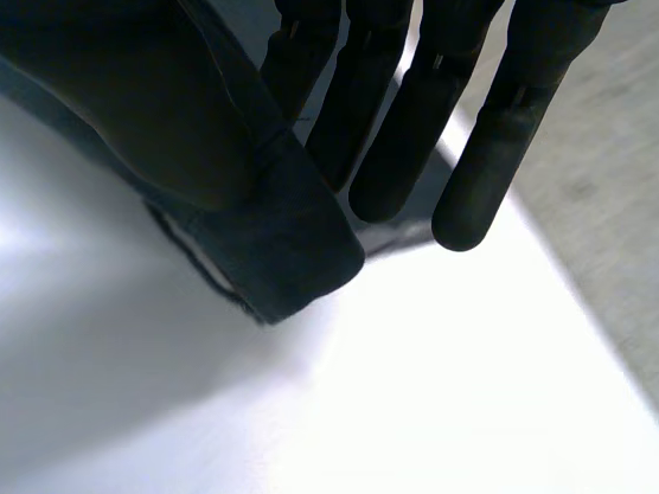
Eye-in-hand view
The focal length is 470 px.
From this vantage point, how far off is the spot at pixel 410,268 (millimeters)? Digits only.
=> 342
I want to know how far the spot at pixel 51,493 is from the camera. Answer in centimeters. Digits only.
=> 14.1
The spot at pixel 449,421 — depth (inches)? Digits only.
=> 11.2
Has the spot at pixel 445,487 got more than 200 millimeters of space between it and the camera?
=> Yes.
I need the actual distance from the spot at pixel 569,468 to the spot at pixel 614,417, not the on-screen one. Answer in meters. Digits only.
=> 0.160
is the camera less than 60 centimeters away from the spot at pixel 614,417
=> Yes.
